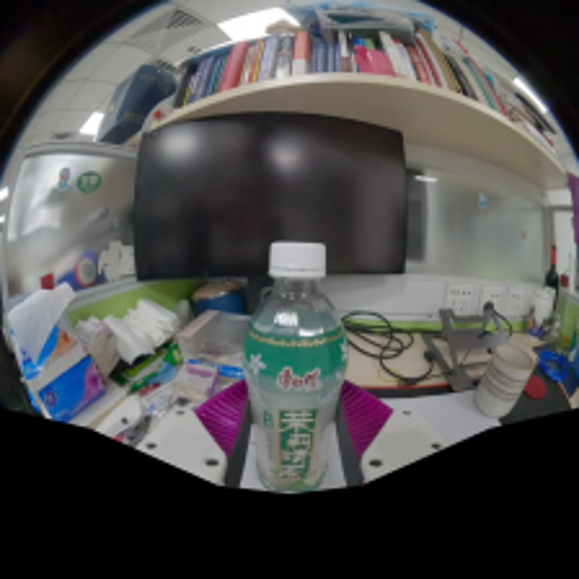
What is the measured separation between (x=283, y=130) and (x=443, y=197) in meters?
0.41

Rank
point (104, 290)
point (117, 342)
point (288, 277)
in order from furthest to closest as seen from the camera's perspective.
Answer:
1. point (104, 290)
2. point (117, 342)
3. point (288, 277)

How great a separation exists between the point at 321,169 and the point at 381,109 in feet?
0.57

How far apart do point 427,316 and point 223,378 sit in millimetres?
465

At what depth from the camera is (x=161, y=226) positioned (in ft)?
1.20

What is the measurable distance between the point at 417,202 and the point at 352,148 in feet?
0.72

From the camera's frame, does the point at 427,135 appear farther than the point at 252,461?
Yes

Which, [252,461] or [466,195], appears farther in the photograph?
[466,195]

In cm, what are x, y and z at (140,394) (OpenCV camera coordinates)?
(-22.2, 15.7, 25.2)

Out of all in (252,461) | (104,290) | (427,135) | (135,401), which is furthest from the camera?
(427,135)

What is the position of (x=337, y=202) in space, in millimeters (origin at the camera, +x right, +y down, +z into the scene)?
(86, -156, 385)

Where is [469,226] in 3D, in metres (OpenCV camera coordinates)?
(0.460, -0.161, 0.424)

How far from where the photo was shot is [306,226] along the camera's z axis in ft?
1.29

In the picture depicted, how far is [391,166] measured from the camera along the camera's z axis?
0.37 m

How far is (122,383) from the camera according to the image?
0.855ft

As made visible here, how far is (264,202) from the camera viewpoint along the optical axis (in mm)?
376

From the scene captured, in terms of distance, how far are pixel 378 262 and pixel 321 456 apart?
0.38m

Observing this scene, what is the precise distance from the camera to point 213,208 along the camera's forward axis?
36.9 centimetres

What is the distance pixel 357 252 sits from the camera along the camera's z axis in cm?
41.2

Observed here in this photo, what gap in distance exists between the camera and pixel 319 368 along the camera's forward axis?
9.6cm

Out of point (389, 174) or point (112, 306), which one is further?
point (389, 174)

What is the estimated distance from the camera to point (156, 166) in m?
0.33

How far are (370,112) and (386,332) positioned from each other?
46.7 cm
